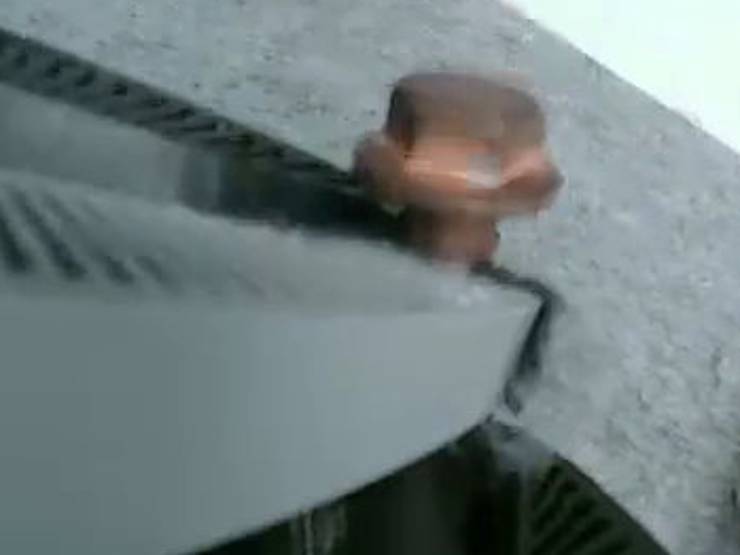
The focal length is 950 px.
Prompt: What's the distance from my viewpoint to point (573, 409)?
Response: 292 mm.

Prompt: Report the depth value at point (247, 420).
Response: 53 mm.

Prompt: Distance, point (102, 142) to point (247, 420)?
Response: 46 mm.

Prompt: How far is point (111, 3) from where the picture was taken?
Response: 395 mm.

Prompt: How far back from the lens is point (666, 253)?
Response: 374 mm.

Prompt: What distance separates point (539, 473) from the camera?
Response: 113 mm.

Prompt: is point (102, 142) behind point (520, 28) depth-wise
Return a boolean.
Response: False

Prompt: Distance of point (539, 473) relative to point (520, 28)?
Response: 414 mm.

